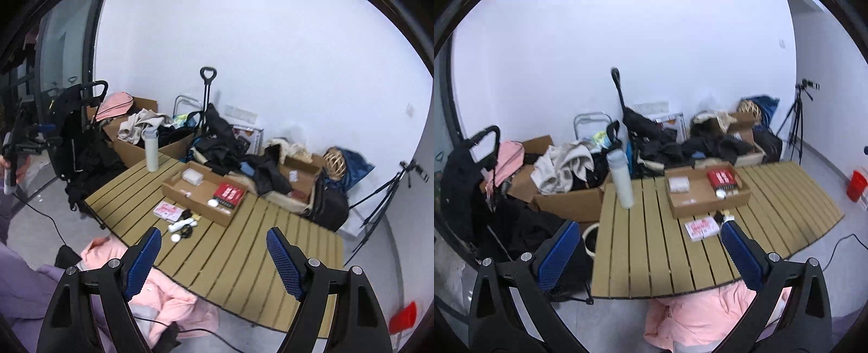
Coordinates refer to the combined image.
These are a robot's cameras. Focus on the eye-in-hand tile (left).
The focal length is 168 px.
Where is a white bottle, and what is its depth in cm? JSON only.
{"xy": [151, 150], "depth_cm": 72.5}
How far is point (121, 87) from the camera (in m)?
1.45
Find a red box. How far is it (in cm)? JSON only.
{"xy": [229, 195], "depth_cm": 71.0}
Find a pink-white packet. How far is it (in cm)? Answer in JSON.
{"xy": [167, 210], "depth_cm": 61.9}
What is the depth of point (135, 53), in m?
1.21
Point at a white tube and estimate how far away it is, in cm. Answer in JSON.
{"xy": [181, 224], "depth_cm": 56.9}
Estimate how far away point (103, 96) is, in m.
0.83
